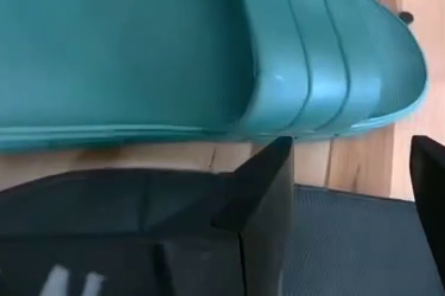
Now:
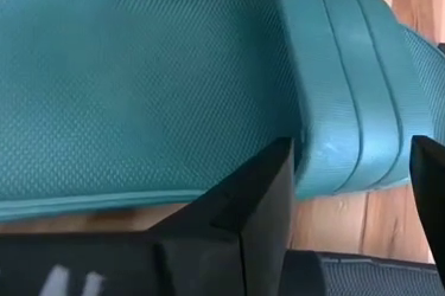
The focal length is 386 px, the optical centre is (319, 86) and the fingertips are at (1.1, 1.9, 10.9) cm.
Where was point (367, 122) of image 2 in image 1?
[316, 67]
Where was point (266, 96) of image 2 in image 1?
[229, 50]
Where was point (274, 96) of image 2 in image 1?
[236, 50]
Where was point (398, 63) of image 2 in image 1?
[349, 20]
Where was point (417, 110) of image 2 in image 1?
[366, 61]
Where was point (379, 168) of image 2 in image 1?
[327, 110]
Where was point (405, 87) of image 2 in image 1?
[355, 40]
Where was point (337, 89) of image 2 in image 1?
[288, 37]
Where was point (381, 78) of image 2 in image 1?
[331, 31]
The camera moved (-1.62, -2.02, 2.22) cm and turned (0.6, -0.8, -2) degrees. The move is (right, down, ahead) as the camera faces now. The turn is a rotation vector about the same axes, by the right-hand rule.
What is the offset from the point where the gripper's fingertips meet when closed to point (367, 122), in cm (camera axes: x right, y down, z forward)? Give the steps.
Match in image 1: (316, 67)
Lens distortion: small
Corrected for the turn = (316, 67) rotated by (-0.6, 0.8, 2) degrees = (322, 71)
Parallax in y = 71 - 122 = -51 px
Pixels from centre = 71 - 86 = -15 px
Depth = (focal length * move down - pixels from centre * move ahead) / parallax = (386 * (-2.02) - (-15) * 2.22) / (-51) = (-779.72 - (-33.3)) / (-51) = -746.42 / (-51) = 14.6 cm
Right of the camera = (x - centre x) * depth / focal length = (367 - 319) * 14.6 / 386 = 1.8 cm
Down from the camera = (y - centre y) * depth / focal length = (122 - 86) * 14.6 / 386 = 1.4 cm
From the fingertips = (right, down, depth) - fingertips = (1.8, 1.4, 14.6) - (1.1, 1.9, 10.9) = (0.7, -0.5, 3.7) cm
Between the fingers? no
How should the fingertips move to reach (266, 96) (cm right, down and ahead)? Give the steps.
Match in image 1: (229, 50)
Lens distortion: small
Corrected for the turn = (229, 50) rotated by (-0.6, 0.8, 2) degrees = (236, 51)
Parallax in y = 51 - 96 = -45 px
Pixels from centre = 51 - 86 = -35 px
Depth = (focal length * move down - pixels from centre * move ahead) / parallax = (386 * (-2.02) - (-35) * 2.22) / (-45) = (-779.72 - (-77.7)) / (-45) = -702.02 / (-45) = 15.6 cm
Right of the camera = (x - centre x) * depth / focal length = (266 - 319) * 15.6 / 386 = -2.1 cm
Down from the camera = (y - centre y) * depth / focal length = (96 - 86) * 15.6 / 386 = 0.4 cm
From the fingertips = (right, down, depth) - fingertips = (-2.1, 0.4, 15.6) - (1.1, 1.9, 10.9) = (-3.2, -1.5, 4.7) cm
Between the fingers? no
